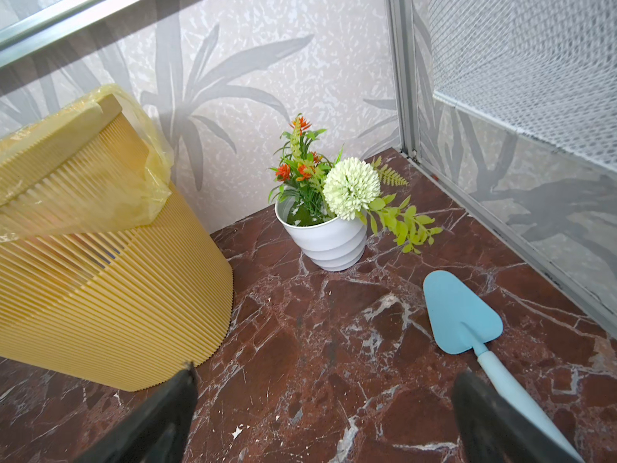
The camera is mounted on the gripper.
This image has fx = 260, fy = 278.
[request] To hold on to the yellow bin at pixel [97, 274] for as long as possible while panning, which way should the camera go, right or left?
1) right
2) left
[reply] 2
[request] Which way, right or left, should the robot turn its wrist to bring the yellow bin at pixel [97, 274] to the middle of the picture?
1) left
2) right
[reply] 1
